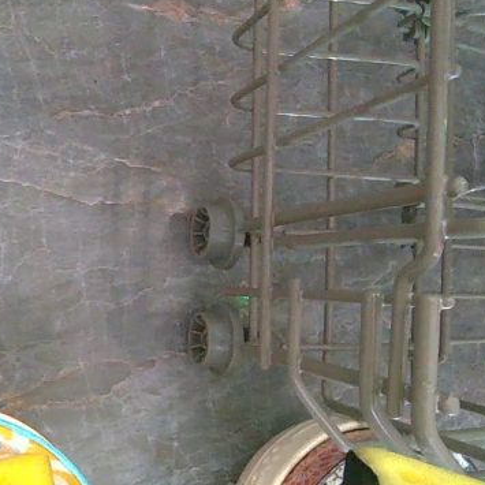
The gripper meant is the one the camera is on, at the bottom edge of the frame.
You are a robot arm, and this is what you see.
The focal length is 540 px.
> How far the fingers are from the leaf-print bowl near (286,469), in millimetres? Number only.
145
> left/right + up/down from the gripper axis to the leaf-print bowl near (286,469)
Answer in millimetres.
38 to the right, 98 down
